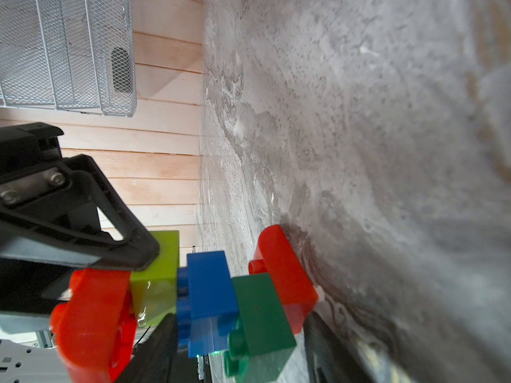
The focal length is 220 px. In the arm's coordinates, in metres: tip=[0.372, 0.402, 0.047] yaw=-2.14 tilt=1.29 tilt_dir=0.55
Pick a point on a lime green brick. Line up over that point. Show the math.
Lime green brick: pixel (152, 283)
Going straight down, the gripper lands at: (245, 326)
Error right in the picture ≈ -0.012 m
Error up in the picture ≈ 0.017 m
Picture right, in the arm's axes = (cos(yaw), sin(yaw)) = (cos(-2.14), sin(-2.14)) = (-0.539, -0.842)
Picture up, in the arm's axes = (-sin(yaw), cos(yaw)) = (0.842, -0.539)
Move = error right * picture right + error up * picture up = -0.012 * (-0.539, -0.842) + 0.017 * (0.842, -0.539) = (0.021, 0.001) m
Goal = tip + move = (0.372, 0.402) + (0.021, 0.001) = (0.393, 0.403) m
Length of the move = sqrt(0.021^2 + 0.001^2) = 0.021 m
Lined up before the move (within 0.02 m)? 0.021 >= 0.02, so no
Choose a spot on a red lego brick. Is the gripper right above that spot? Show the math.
Red lego brick: pixel (275, 258)
Going straight down, the gripper lands at: (245, 326)
Error right in the picture ≈ -0.015 m (measured parallel to the ground, though from here the point appears right of the landing spot)
Error up in the picture ≈ 0.021 m
Picture right, in the arm's axes = (cos(yaw), sin(yaw)) = (cos(-2.14), sin(-2.14)) = (-0.539, -0.842)
Picture up, in the arm's axes = (-sin(yaw), cos(yaw)) = (0.842, -0.539)
Move = error right * picture right + error up * picture up = -0.015 * (-0.539, -0.842) + 0.021 * (0.842, -0.539) = (0.026, 0.001) m
Goal = tip + move = (0.372, 0.402) + (0.026, 0.001) = (0.398, 0.403) m
Length of the move = sqrt(0.026^2 + 0.001^2) = 0.026 m
Lined up (within 0.02 m)? 0.026 >= 0.02, so no
